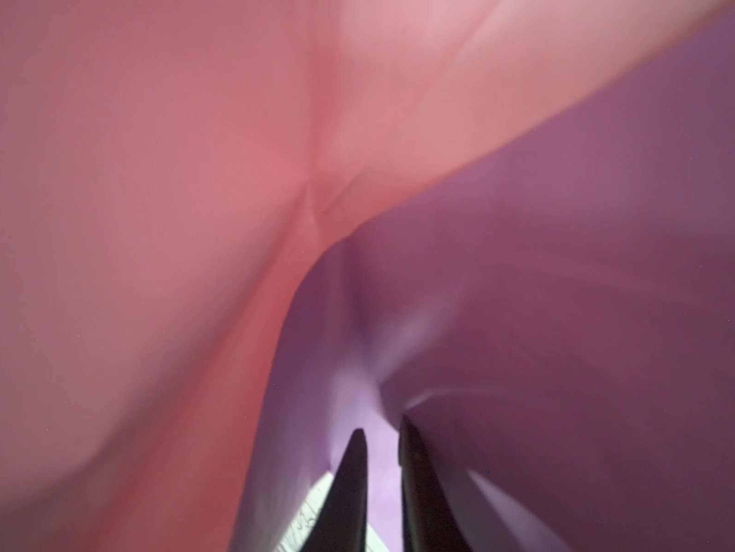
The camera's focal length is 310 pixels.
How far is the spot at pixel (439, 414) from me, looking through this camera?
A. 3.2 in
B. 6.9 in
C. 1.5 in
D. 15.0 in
A. 3.2 in
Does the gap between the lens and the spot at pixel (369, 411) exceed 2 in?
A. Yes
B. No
A. Yes
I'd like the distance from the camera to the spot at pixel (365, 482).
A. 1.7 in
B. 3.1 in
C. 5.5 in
B. 3.1 in
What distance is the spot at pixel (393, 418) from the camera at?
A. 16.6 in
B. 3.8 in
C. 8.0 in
B. 3.8 in
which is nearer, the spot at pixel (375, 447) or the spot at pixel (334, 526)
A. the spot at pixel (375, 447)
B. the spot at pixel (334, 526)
B. the spot at pixel (334, 526)
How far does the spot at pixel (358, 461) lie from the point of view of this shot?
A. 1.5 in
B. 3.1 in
B. 3.1 in
